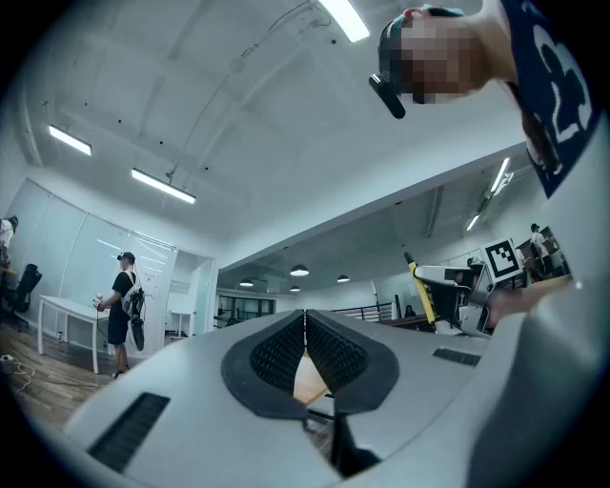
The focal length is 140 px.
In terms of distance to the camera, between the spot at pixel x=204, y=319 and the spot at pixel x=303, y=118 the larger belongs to the spot at pixel x=204, y=319.
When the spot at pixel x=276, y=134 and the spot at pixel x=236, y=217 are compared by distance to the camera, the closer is the spot at pixel x=276, y=134.
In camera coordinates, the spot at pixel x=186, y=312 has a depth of 4.3 meters.
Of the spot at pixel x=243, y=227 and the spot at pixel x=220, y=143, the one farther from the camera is the spot at pixel x=243, y=227.
